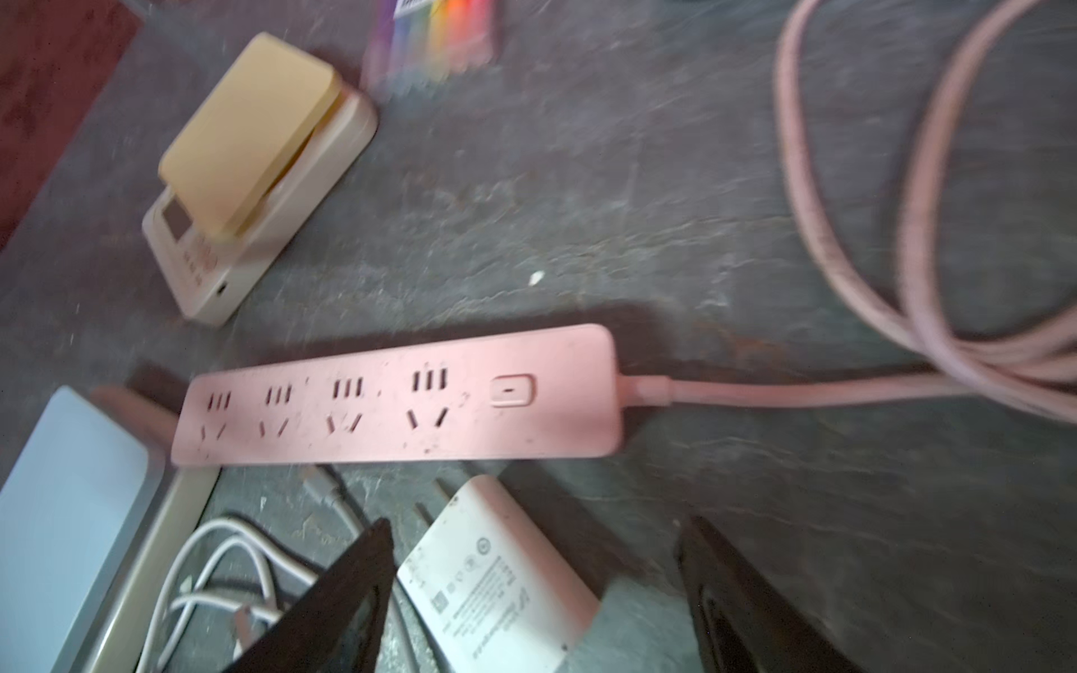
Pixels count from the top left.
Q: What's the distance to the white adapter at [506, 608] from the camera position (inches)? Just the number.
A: 4.9
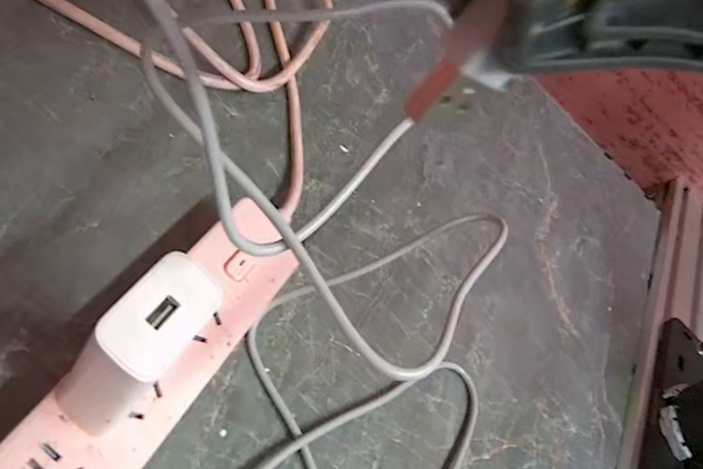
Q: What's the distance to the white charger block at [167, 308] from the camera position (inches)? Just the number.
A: 8.9
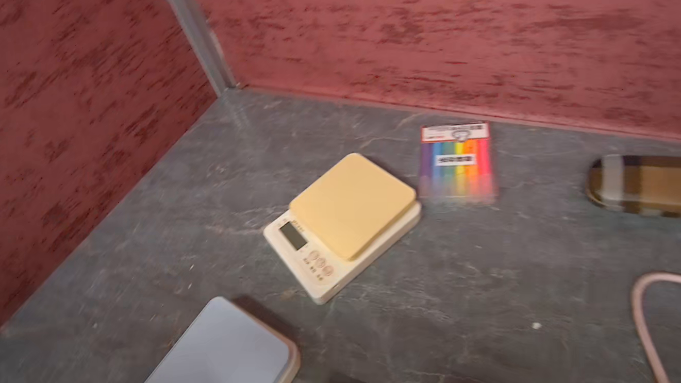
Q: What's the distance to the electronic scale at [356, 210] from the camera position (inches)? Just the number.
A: 17.1
